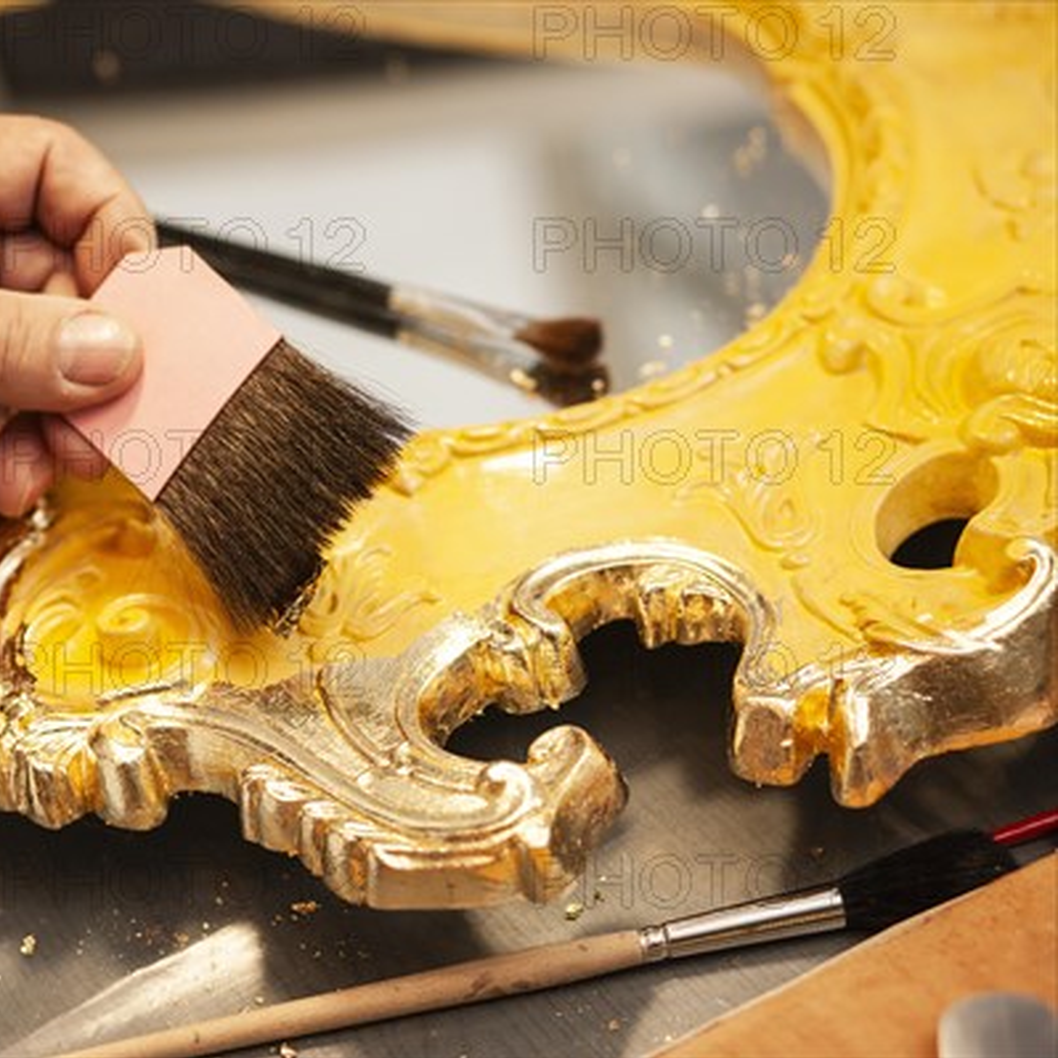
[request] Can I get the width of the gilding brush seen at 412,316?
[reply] about 16 millimetres
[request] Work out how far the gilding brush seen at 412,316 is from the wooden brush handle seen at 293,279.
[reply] about 39 millimetres
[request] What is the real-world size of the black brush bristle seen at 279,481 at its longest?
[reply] about 60 millimetres
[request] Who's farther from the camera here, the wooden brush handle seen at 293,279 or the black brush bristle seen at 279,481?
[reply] the wooden brush handle
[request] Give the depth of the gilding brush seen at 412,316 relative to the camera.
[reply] about 784 millimetres
